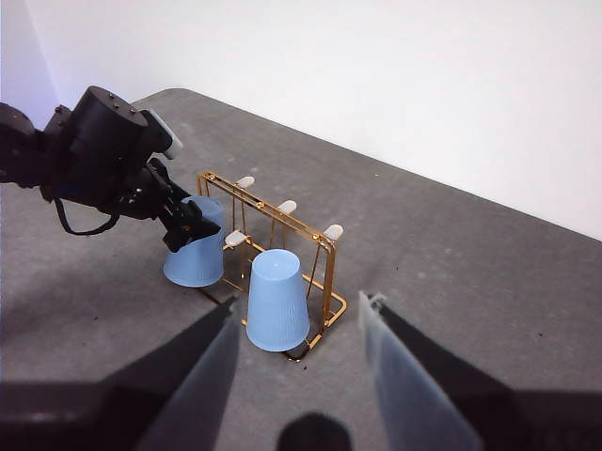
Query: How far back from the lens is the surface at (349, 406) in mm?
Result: Roughly 517 mm
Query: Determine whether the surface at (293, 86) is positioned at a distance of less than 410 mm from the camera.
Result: No
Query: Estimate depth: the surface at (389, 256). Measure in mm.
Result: Roughly 707 mm
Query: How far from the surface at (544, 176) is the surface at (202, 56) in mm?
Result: Roughly 787 mm
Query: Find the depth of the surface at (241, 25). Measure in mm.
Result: Roughly 916 mm
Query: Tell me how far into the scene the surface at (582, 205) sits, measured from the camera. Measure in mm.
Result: Roughly 763 mm
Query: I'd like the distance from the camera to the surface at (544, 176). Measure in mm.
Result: Roughly 771 mm
